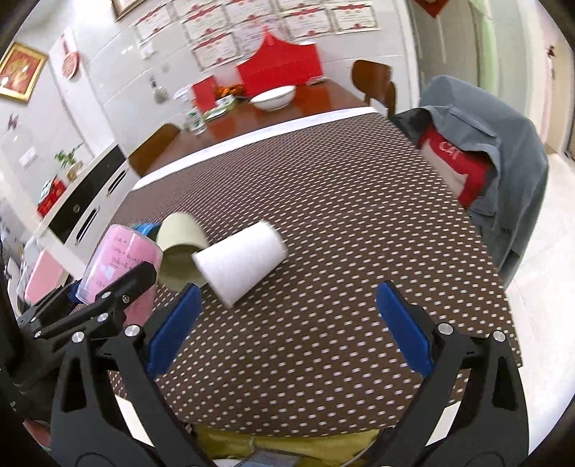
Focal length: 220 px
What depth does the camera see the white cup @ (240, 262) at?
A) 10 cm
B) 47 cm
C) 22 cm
C
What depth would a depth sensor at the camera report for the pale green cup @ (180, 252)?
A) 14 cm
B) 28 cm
B
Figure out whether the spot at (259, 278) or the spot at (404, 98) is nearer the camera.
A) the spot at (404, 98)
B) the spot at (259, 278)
B
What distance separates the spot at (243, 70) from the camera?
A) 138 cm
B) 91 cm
B
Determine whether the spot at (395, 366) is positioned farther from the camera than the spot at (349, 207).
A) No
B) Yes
A
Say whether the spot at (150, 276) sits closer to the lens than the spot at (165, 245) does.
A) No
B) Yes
B
